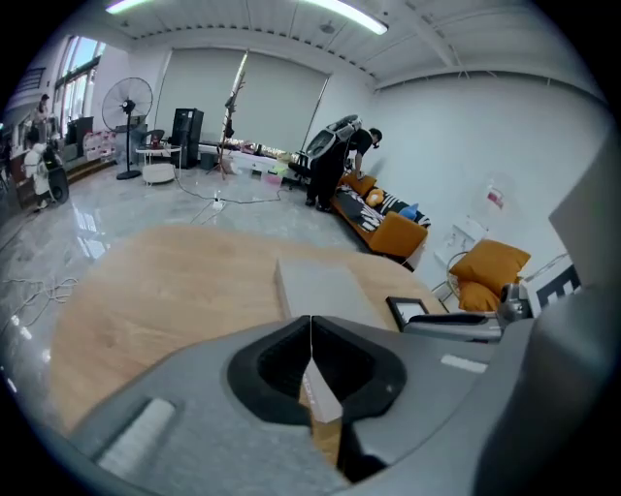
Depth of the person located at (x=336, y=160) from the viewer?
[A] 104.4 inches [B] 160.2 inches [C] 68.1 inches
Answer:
C
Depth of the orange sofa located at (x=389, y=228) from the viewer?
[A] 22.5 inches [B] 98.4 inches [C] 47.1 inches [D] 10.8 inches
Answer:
C
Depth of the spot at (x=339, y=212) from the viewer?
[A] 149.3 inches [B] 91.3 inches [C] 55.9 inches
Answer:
B
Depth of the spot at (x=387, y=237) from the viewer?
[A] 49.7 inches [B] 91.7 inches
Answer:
A
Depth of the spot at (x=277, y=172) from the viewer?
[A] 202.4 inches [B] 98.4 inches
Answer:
B
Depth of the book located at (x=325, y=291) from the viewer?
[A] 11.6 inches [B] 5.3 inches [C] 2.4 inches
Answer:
A
